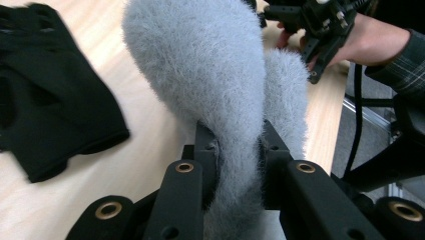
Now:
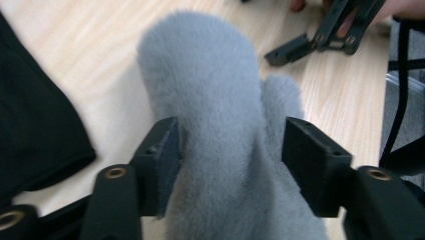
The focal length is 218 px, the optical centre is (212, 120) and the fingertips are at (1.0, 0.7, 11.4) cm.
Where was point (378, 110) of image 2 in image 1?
[334, 127]
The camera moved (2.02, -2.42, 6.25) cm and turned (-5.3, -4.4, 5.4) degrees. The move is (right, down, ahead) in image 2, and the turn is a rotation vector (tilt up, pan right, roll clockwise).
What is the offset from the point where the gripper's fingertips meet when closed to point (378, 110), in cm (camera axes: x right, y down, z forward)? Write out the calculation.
Match in image 1: (334, 127)
Lens distortion: small
With the camera's turn undone = (334, 127) rotated by (5.3, 4.4, -5.4) degrees = (357, 94)
Disparity in x = 357 − 378 = -21 px
Pixels from centre = 357 − 212 = 145 px
Depth = (focal length × move right − pixels from centre × move ahead) / disparity = (218 × 2.02 − 145 × 6.25) / (-21) = (440.36 − 906.25) / (-21) = -465.89 / (-21) = 22.2 cm
Right of the camera ≈ 17.1 cm
Down from the camera ≈ -1.0 cm
From the fingertips = (right, down, depth) − fingertips = (17.1, -1.0, 22.2) − (1.0, 0.7, 11.4) = (16.1, -1.7, 10.8) cm
If I closed now, would that point be between the fingertips? no
